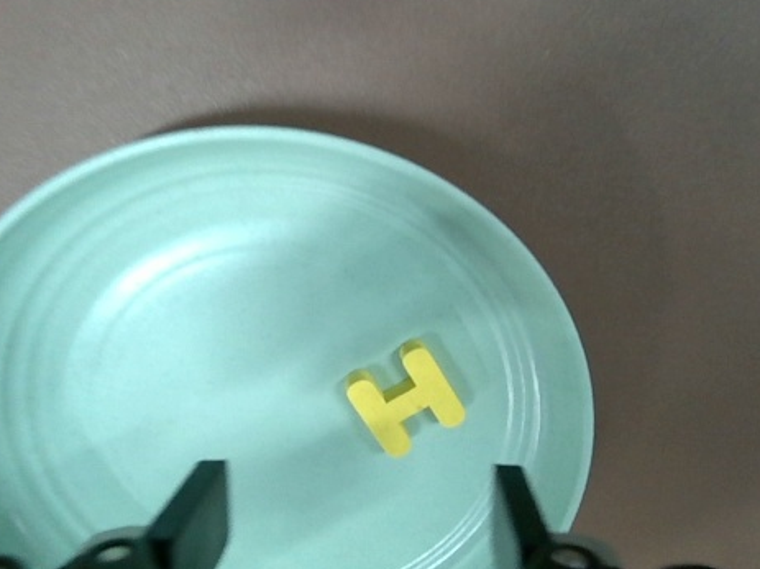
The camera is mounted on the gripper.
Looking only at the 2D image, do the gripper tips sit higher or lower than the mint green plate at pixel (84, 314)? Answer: In the 2D image, the gripper tips appear lower than the mint green plate at pixel (84, 314).
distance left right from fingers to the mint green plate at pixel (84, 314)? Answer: That's 3.5 inches left.
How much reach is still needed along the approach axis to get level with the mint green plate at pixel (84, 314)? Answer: About 1.5 inches.
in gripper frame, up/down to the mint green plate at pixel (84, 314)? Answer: About 1.8 inches up.
